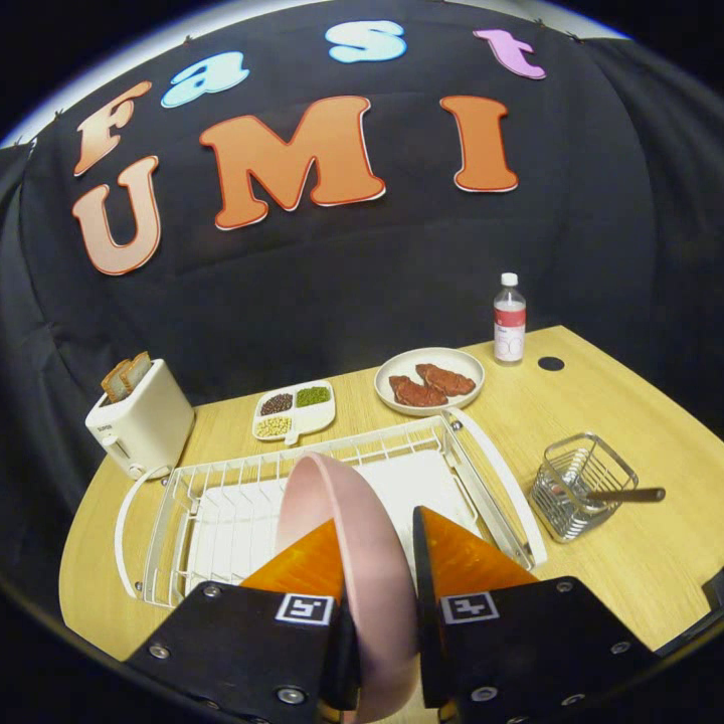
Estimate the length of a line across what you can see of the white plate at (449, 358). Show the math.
Physical span ≈ 19.6 cm
Edges: (374, 382), (483, 382)
Apparent span = 483 − 374 = 109 px
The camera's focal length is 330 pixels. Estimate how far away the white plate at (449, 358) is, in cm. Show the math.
Depth = focal length × physical span ÷ apparent span = 330 × 19.6 ÷ 109 = 59.3 cm
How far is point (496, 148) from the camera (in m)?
0.516
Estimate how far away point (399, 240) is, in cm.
62.7
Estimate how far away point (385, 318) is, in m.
0.717
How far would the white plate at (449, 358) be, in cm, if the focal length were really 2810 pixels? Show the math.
Depth = focal length × physical span ÷ apparent span = 2810 × 19.6 ÷ 109 = 505.3 cm
